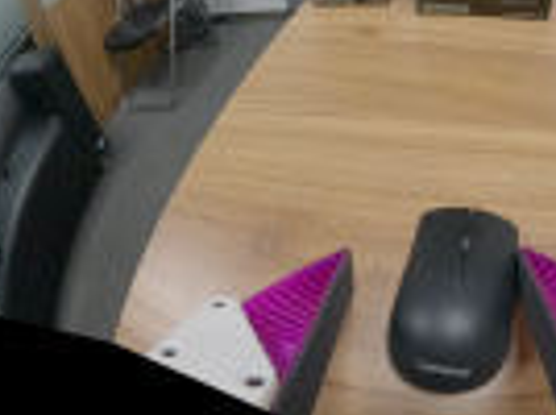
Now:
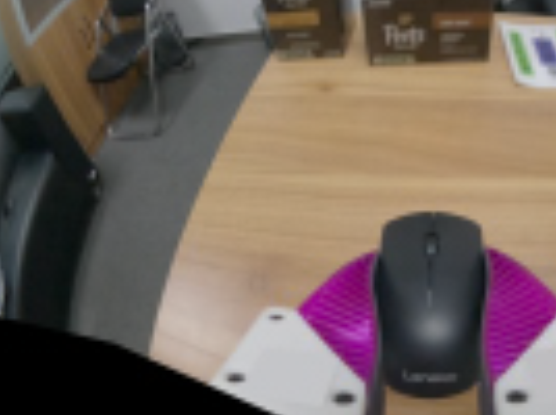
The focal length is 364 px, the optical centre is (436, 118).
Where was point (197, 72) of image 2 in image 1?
[218, 48]
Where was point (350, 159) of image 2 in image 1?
[396, 104]
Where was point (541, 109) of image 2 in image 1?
out of view
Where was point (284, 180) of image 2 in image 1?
[312, 123]
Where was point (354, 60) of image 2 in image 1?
[401, 7]
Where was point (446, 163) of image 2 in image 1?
[510, 115]
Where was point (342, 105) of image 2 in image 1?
[386, 49]
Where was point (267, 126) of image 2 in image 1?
[297, 67]
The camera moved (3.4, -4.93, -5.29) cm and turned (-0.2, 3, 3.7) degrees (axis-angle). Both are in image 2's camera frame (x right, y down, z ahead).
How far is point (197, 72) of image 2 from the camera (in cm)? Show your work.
In image 1: (218, 48)
Lens distortion: too large to triangulate
Estimated depth ~ 164.7 cm
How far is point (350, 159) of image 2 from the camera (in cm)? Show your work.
In image 1: (396, 104)
Lens distortion: small
Corrected for the turn = (396, 104) rotated by (0.2, -3, -3.7) degrees = (376, 106)
Parallax in y = 106 - 159 = -53 px
Pixels from centre = 106 - 118 = -12 px
Depth = (focal length * move down - pixels from centre * move ahead) / parallax = (364 * (-4.93) - (-12) * (-5.29)) / (-53) = (-1794.52 - 63.48) / (-53) = -1858 / (-53) = 35.1 cm
